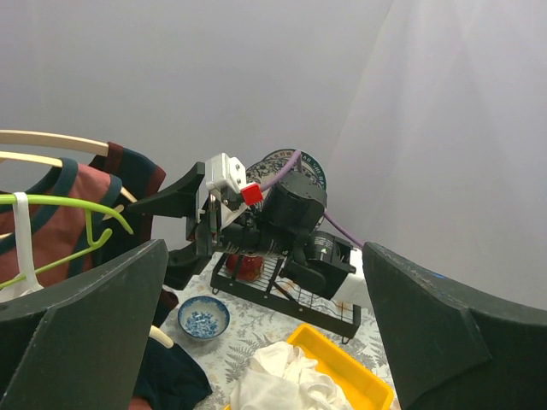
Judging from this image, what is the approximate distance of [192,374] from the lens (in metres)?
0.675

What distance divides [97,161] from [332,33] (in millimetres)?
712

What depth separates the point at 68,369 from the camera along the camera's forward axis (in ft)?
0.253

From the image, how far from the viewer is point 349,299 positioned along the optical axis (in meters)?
0.430

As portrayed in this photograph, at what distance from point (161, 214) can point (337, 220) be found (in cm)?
82.1

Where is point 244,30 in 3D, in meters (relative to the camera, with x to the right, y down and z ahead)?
(-0.049, -0.401, 0.751)

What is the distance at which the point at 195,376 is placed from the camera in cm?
67.4

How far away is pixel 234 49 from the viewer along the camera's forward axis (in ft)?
2.500

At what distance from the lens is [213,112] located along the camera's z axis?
0.826m

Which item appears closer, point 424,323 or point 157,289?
point 424,323

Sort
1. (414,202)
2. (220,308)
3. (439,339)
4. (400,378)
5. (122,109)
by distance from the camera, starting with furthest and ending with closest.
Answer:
(414,202), (220,308), (122,109), (400,378), (439,339)

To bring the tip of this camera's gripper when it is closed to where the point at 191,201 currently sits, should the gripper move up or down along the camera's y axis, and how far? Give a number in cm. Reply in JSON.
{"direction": "up", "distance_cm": 2.7}

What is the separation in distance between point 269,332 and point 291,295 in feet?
0.467

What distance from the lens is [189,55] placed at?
71.7cm

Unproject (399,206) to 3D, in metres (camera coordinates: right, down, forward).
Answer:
(0.378, -0.005, 0.951)

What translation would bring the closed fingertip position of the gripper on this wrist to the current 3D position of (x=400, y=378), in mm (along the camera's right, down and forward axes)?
(45, 38, -41)

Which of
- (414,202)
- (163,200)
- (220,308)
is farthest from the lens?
(414,202)

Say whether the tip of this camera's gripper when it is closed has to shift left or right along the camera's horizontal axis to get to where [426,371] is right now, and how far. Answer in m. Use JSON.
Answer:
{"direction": "right", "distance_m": 0.045}

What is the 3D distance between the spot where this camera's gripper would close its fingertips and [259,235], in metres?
0.255

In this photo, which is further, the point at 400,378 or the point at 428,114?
the point at 428,114

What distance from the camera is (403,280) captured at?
105mm

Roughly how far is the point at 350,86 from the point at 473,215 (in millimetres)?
503

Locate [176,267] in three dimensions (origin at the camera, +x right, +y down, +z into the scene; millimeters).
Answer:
(-101, 66, 373)

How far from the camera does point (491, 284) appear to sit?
2.532 feet

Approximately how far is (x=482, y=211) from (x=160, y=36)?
799mm

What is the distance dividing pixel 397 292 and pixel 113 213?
0.372m
